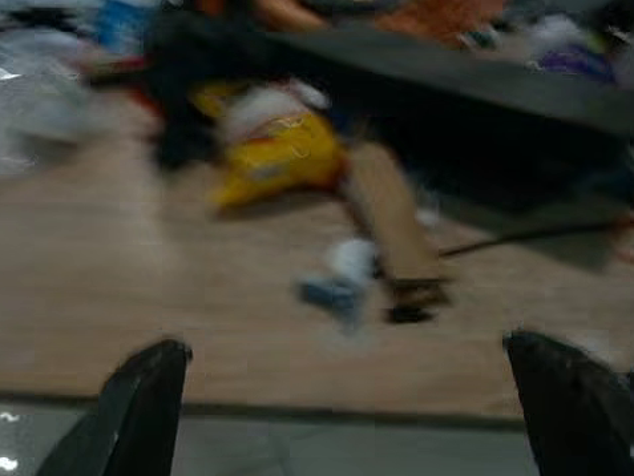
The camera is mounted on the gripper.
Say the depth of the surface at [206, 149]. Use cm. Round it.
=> ~35 centimeters
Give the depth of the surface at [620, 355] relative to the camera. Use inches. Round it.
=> ~9 inches
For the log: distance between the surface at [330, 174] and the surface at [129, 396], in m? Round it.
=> ~0.24 meters
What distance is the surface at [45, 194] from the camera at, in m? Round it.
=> ~0.31 meters
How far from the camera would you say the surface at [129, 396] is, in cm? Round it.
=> ~8 centimeters
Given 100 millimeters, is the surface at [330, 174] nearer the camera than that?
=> No
